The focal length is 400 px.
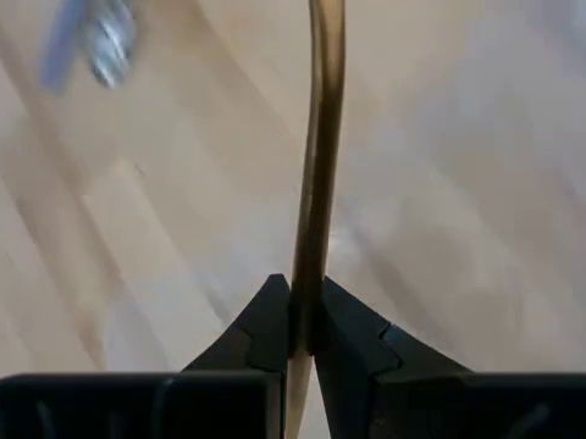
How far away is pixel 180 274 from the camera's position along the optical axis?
22.8cm

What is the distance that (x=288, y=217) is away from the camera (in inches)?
8.32

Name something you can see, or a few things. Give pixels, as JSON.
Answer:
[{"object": "gold spoon", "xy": [315, 145]}]

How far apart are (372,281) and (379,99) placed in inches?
3.58

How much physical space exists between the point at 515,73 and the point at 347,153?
0.082 meters

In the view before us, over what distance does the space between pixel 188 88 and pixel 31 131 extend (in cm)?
13.0

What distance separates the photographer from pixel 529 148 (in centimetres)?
18.1

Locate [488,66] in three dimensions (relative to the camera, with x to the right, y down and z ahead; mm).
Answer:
(90, -71, 189)

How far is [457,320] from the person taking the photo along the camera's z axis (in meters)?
0.184

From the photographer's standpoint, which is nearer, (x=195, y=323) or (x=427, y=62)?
(x=427, y=62)

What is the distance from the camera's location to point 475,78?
0.190 meters

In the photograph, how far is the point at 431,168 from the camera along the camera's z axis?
7.56 inches

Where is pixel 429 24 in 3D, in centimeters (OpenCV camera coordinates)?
(6.6, -9.5, 19.8)

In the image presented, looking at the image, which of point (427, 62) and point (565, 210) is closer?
point (565, 210)

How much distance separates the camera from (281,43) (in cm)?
22.0

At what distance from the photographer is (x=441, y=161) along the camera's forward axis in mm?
191

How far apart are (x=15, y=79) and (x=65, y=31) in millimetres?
59
